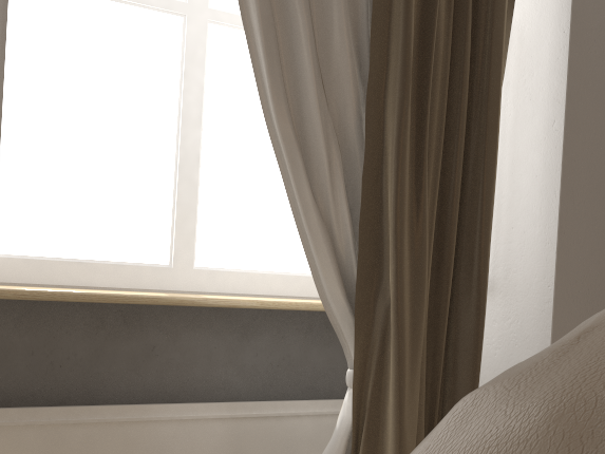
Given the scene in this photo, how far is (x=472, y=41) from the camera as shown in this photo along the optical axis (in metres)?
2.91

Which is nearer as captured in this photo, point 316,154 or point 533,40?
point 316,154

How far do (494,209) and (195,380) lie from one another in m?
1.18

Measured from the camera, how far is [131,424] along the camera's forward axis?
9.80 feet

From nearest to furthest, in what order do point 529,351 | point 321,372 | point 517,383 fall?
point 517,383 → point 529,351 → point 321,372

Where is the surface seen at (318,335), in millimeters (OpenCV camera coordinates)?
(60, 407, 3497)

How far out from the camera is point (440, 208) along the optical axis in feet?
9.33

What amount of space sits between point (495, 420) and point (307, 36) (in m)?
2.24

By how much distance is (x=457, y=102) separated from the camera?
2.84 meters

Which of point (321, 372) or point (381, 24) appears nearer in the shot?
point (381, 24)

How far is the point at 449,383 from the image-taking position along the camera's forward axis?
2812 millimetres

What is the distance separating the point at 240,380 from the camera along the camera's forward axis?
3.32m

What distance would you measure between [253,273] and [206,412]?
0.59m

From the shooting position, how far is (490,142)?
285 cm

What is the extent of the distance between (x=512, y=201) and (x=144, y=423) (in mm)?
1408

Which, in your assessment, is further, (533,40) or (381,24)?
(533,40)

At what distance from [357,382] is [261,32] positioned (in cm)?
100

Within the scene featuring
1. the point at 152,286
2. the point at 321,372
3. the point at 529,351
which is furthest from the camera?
the point at 321,372

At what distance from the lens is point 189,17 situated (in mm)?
3370

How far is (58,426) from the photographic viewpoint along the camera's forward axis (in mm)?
2863

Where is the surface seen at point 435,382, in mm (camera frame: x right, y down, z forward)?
(406, 475, 2819)

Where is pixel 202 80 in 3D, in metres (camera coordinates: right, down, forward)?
(-0.36, -0.52, 3.39)

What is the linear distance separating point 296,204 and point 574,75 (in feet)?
3.31
